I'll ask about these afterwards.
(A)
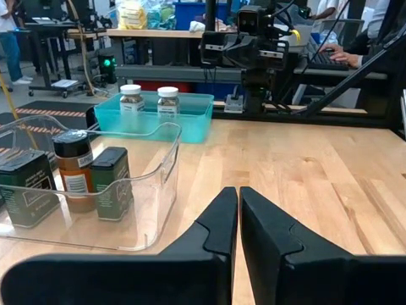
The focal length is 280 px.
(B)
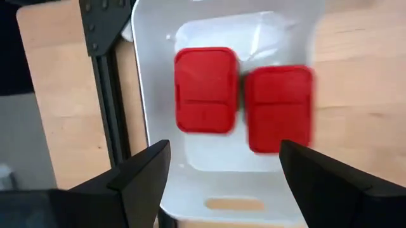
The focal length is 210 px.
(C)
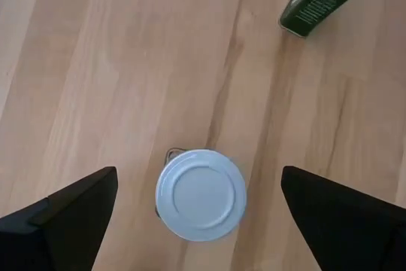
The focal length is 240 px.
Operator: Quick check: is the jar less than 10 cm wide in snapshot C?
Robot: yes
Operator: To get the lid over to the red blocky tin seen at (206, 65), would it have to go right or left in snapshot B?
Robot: left
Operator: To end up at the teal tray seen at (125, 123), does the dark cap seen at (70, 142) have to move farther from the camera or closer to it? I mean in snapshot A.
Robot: farther
